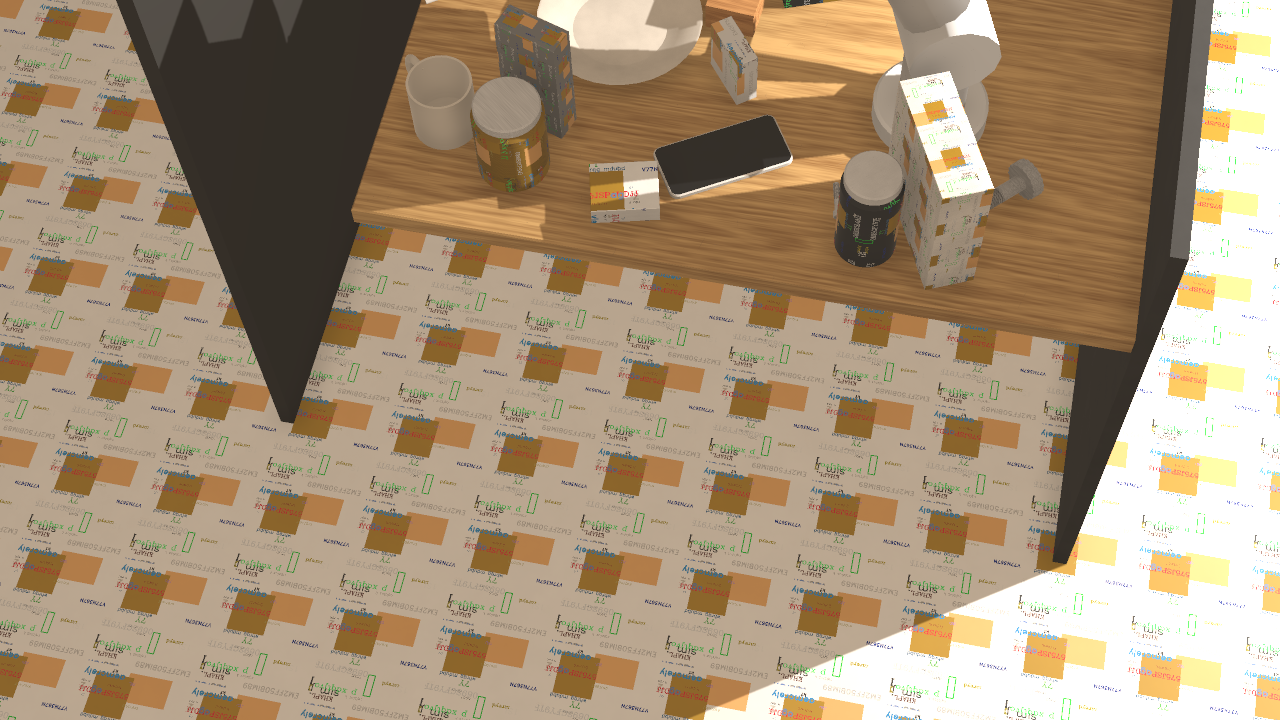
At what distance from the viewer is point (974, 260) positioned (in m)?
2.347

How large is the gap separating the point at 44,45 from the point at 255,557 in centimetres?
102.5

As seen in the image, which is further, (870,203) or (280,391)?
(280,391)

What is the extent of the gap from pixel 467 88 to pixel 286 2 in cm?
32.7

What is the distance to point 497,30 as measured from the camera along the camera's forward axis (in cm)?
237.4

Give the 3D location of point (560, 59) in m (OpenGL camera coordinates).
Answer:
(-0.093, 0.352, -2.378)

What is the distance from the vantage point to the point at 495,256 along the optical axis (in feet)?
10.332

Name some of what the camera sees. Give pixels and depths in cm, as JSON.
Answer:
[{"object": "mug", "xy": [440, 100], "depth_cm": 252.8}, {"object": "box", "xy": [539, 63], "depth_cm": 238.3}]

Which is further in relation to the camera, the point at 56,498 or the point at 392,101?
the point at 56,498

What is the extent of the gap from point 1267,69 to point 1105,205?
1.009m

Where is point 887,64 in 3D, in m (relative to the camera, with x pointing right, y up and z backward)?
(0.310, 0.370, -2.543)

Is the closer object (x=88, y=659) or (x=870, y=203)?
(x=870, y=203)

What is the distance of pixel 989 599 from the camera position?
9.362 feet

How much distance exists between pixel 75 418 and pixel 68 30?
29.06 inches

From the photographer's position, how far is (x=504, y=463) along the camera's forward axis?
297.5cm

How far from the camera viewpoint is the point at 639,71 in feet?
8.305

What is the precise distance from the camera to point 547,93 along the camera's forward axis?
242.9 centimetres

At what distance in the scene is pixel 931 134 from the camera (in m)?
2.255
